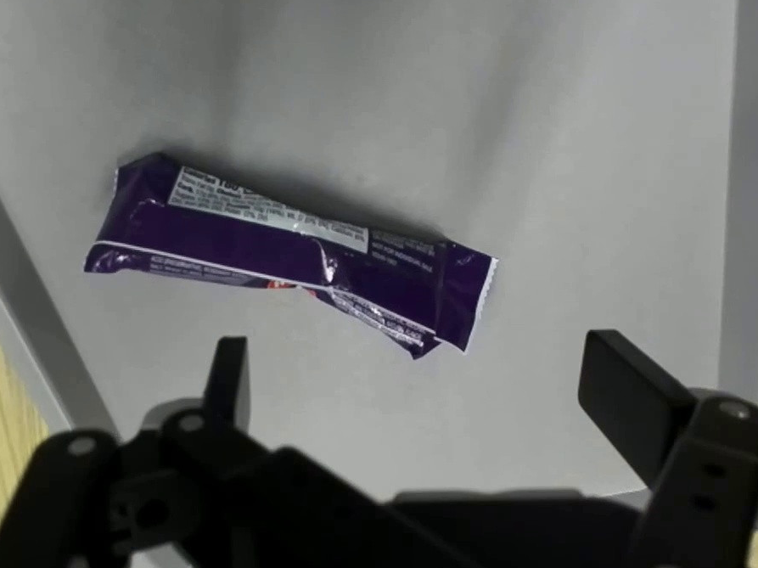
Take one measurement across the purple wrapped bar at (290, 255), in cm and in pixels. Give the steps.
Real size ≈ 14.2 cm
Endpoints: (109, 208), (481, 306)
Size in the image = √((481 - 109)² + (306 - 208)²) = 385 px
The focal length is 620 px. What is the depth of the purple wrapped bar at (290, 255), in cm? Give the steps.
Distance = focal length · real size / size in the image = 620 · 14.2 / 385 = 22.9 cm
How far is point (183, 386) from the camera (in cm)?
27.5
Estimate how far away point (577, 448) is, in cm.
29.1
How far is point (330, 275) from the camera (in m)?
0.210
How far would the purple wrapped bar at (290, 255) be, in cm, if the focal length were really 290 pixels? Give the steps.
Distance = focal length · real size / size in the image = 290 · 14.2 / 385 = 10.7 cm
